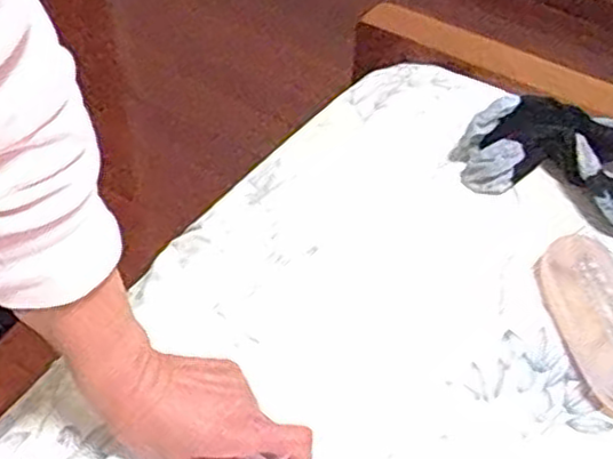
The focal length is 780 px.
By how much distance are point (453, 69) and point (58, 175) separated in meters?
0.623

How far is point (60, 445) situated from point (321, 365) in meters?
0.186

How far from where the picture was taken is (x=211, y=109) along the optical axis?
1214 millimetres

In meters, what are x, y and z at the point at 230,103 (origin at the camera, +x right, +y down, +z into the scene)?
(-0.115, -0.192, 1.193)

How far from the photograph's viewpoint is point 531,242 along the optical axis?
0.668m

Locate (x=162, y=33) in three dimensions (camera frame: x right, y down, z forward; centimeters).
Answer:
(-22.5, -30.8, 124.2)

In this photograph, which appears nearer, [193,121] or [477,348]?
[477,348]

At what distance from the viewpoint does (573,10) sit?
83.88 inches

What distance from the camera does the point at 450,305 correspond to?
62.1 centimetres

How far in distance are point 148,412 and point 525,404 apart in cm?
27.6

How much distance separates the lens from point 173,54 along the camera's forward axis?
1.239 metres

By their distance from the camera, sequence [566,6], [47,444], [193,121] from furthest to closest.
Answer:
1. [566,6]
2. [193,121]
3. [47,444]

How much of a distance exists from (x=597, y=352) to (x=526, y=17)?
72.61 inches

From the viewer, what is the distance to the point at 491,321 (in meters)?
0.608

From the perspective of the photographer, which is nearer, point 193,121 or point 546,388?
point 546,388

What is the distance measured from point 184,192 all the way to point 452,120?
1.916ft

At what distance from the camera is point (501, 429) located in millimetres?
552

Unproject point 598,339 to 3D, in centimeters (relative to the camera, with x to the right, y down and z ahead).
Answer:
(22.2, 8.4, 58.4)

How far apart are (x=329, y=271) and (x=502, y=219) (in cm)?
17.6

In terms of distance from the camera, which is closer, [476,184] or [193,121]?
[476,184]

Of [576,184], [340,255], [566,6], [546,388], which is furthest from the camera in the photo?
[566,6]

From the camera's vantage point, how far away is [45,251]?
37.6 cm

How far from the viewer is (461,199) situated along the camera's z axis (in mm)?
725
